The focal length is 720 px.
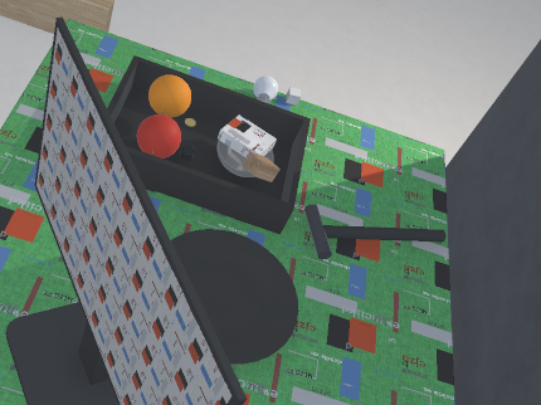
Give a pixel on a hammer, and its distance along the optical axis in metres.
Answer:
(361,233), 1.397 metres

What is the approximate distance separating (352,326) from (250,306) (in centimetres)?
18.7

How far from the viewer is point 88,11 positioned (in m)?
2.80

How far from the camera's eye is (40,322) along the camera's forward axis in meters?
1.08

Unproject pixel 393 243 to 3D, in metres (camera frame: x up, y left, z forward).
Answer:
(-0.080, -0.240, 1.439)

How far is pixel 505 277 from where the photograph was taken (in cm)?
129.0

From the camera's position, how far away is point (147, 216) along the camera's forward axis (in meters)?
0.72

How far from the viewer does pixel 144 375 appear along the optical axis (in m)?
0.81

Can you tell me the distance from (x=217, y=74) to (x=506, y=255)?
2.345 ft

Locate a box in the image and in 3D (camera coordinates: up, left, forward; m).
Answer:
(245, 137), at (0.125, 0.047, 1.394)

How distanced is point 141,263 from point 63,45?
292 mm

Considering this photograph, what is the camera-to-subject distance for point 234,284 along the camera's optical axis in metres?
1.25

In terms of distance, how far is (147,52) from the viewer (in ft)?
5.16

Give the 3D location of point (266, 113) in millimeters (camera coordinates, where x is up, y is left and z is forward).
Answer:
(181, 9, 1476)

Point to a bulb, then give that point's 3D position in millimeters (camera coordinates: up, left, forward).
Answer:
(266, 88), at (244, 10, 1548)

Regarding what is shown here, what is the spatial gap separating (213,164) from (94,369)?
0.53 metres

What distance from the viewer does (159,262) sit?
2.343 feet

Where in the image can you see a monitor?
[117,301]
